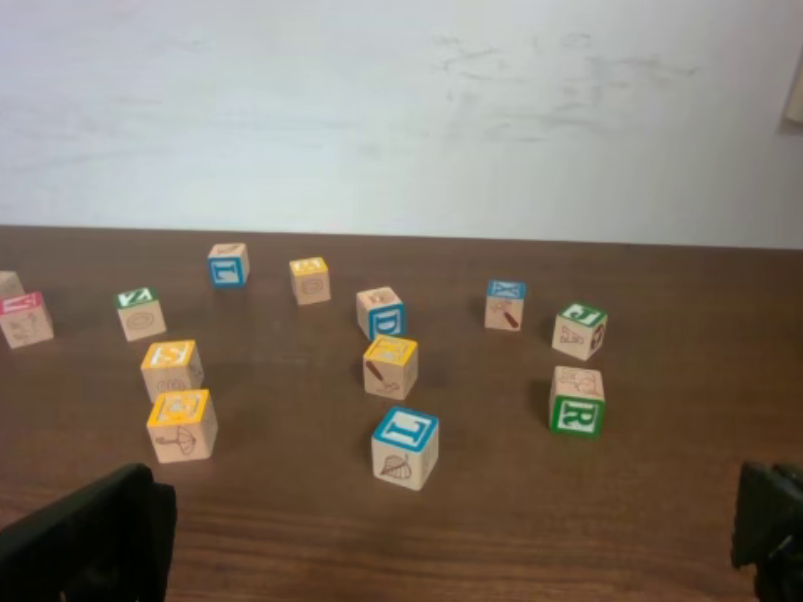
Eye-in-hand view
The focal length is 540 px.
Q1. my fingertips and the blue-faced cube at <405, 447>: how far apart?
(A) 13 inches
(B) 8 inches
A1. B

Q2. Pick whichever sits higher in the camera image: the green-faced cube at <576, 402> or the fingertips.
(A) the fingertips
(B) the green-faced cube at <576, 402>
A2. B

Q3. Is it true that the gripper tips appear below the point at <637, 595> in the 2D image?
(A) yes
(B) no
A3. B

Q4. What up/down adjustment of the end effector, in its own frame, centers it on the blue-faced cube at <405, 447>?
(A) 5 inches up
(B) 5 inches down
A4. B

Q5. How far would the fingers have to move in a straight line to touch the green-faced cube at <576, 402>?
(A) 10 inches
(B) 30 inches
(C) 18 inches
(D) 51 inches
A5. A

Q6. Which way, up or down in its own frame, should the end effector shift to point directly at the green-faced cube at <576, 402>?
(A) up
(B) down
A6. B

